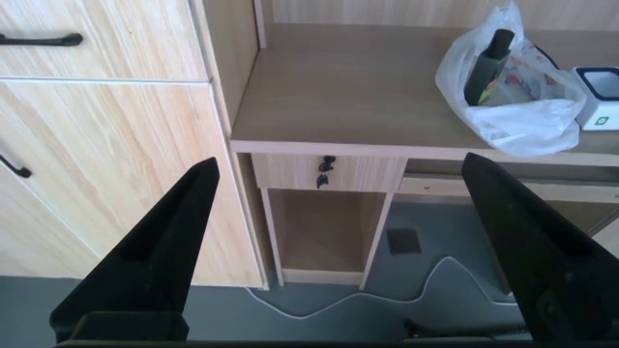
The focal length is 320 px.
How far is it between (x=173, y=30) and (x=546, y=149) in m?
0.572

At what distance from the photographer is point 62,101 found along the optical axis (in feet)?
1.606

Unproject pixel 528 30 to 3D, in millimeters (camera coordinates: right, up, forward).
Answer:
(570, 386, 813)

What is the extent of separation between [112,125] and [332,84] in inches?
15.94

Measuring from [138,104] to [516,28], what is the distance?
73.0 centimetres

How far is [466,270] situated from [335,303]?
1.552ft

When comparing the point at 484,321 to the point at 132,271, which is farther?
the point at 484,321

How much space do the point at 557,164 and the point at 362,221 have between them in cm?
54.5

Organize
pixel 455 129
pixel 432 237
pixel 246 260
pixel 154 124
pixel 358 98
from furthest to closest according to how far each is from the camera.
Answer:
pixel 432 237 → pixel 246 260 → pixel 358 98 → pixel 455 129 → pixel 154 124

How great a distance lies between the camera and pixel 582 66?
0.714m

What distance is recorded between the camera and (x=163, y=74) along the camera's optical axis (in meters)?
0.452

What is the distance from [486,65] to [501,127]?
14.3 cm

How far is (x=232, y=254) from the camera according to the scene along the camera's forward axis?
836mm

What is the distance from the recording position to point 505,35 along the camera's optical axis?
0.534 metres

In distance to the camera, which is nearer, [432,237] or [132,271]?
[132,271]

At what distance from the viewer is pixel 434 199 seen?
4.108 ft

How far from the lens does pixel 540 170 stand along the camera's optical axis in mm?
610

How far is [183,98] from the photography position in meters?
0.481

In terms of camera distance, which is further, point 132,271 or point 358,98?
point 358,98

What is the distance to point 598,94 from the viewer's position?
1.787ft

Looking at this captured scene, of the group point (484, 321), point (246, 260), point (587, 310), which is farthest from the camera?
point (484, 321)

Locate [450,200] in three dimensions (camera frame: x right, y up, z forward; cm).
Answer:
(56.6, -8.1, 125.7)

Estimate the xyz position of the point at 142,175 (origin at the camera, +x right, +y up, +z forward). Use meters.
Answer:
(-0.316, 0.009, 0.611)
